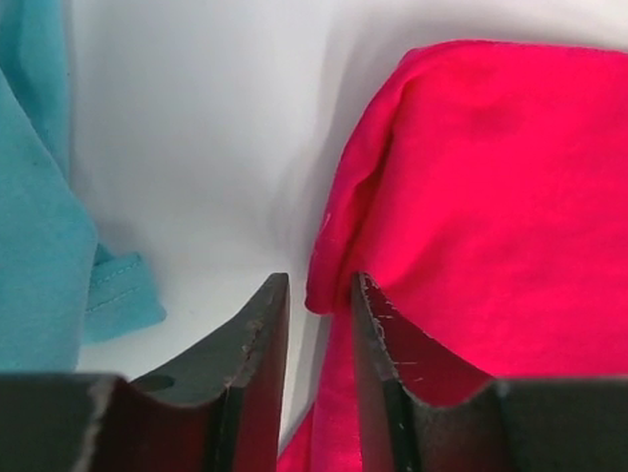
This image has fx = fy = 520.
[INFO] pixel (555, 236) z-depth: 164 mm
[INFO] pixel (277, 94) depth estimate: 146 mm
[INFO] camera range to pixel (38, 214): 122 mm
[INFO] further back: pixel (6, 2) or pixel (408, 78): pixel (408, 78)
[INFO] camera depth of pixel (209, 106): 144 mm
